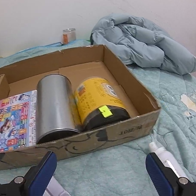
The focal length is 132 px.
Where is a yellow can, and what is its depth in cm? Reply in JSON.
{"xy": [95, 97], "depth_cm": 21.6}
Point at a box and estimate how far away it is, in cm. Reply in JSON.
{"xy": [121, 131], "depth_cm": 21.7}
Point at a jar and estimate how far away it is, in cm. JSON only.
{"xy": [69, 36], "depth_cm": 67.0}
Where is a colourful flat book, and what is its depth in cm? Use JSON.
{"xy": [14, 120], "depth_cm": 24.1}
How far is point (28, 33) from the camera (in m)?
0.624
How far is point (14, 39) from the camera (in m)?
0.614
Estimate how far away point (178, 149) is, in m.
0.229
